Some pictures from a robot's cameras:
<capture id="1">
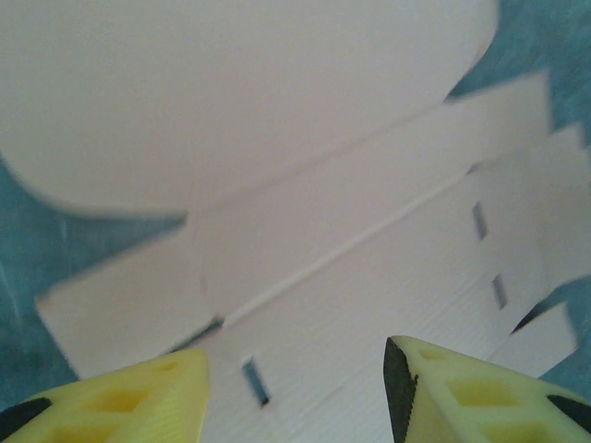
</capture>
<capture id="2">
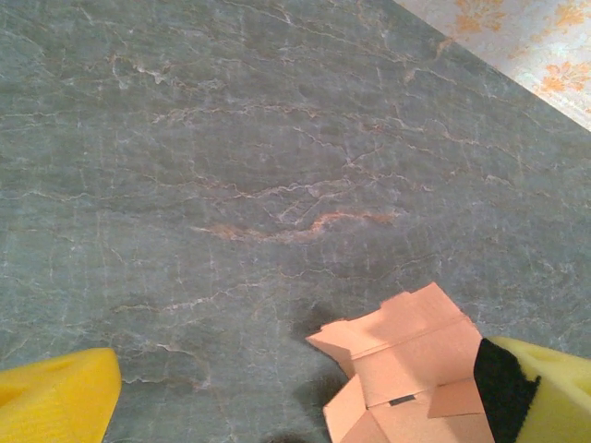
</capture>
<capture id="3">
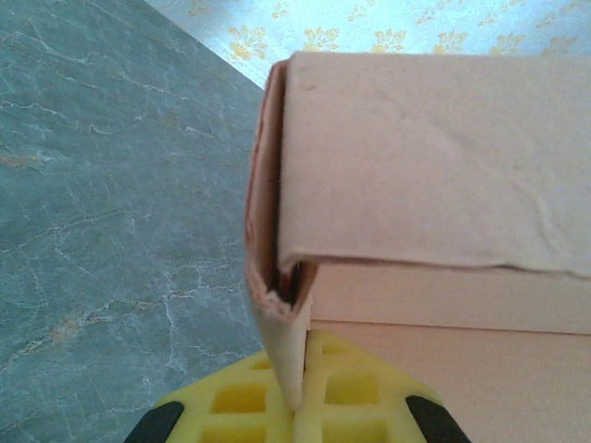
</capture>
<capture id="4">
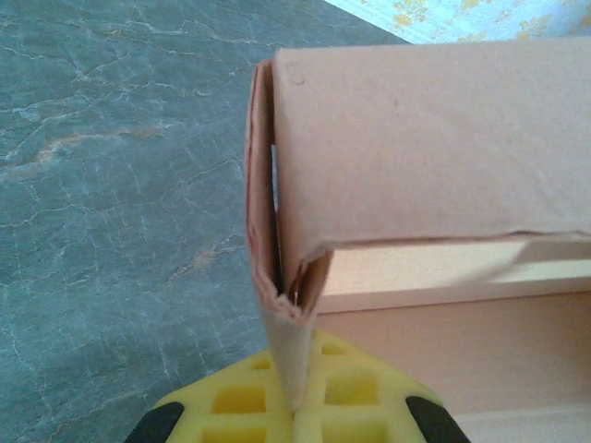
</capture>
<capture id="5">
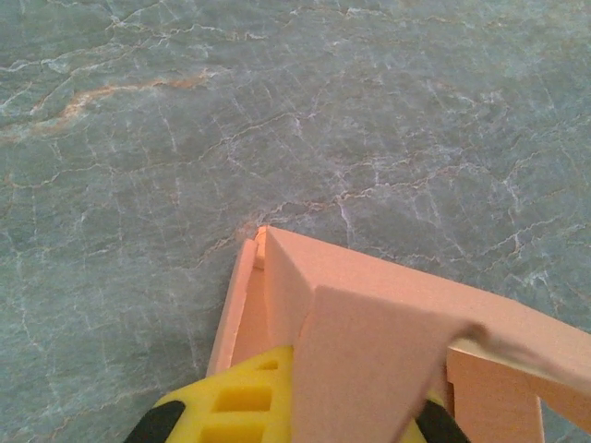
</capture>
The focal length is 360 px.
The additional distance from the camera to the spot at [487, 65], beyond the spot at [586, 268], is 1.9 inches.
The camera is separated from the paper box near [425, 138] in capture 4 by 3.0 inches.
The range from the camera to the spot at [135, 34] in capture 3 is 13.3 inches.
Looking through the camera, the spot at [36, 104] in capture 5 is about 7.4 inches away.
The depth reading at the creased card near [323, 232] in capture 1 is 6.0 inches.
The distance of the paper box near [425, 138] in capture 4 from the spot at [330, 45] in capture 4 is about 15.7 inches.
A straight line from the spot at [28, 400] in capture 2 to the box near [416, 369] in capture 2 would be 8.5 inches long.
